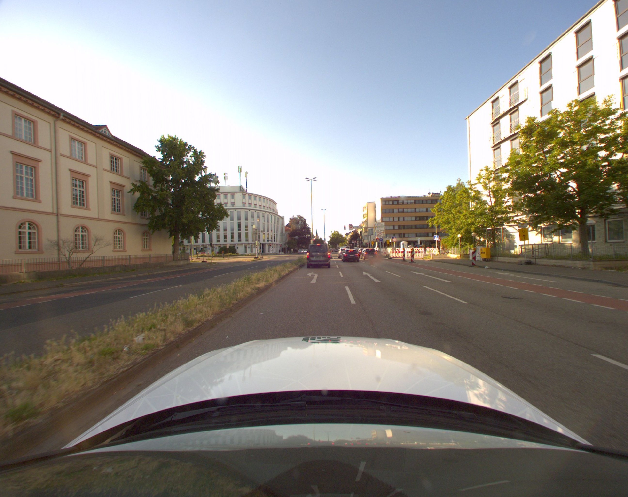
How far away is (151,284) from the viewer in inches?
469

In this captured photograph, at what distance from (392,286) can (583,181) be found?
1271 cm

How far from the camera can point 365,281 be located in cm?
1066

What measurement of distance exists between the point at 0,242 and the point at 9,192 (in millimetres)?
3451

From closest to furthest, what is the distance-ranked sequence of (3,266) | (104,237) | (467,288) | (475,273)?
(467,288), (475,273), (3,266), (104,237)

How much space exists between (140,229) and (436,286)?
31008 millimetres

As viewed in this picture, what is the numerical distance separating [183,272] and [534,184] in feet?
88.2

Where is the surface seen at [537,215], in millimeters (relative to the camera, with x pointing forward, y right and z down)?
(16854, 15681, -2219)

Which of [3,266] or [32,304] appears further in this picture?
[3,266]

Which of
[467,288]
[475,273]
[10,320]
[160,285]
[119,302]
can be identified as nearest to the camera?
[10,320]

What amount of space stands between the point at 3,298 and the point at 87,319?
850 cm

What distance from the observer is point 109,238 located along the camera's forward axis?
76.0 ft

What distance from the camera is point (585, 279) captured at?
10.7 m

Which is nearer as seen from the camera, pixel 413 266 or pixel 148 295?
pixel 148 295

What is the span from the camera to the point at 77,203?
810 inches

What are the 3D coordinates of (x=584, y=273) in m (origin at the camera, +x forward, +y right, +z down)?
(11.98, 13.57, 1.31)

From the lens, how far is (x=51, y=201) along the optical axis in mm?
18496

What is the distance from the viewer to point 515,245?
22.1 metres

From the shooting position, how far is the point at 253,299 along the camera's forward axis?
7134 millimetres

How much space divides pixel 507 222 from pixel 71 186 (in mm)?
38464

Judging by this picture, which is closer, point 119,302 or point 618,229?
point 119,302

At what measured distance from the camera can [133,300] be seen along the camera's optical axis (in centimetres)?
759

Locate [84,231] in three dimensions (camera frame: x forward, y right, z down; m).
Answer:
(21.12, -21.04, -1.39)
